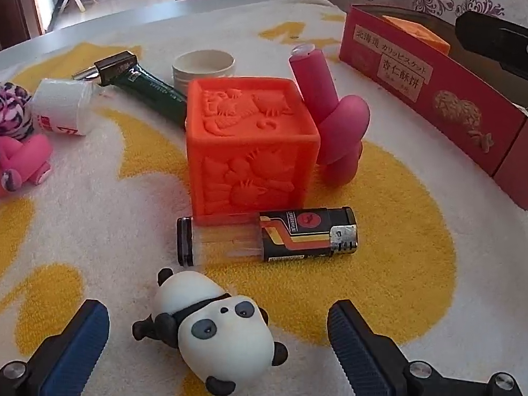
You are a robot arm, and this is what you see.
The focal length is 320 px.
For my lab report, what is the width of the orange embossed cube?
5.2 cm

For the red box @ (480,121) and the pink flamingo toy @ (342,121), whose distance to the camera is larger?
the red box

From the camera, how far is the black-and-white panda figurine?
9.6 cm

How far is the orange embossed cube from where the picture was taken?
12.6 cm

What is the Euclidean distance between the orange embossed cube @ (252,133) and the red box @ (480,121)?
19.1 cm

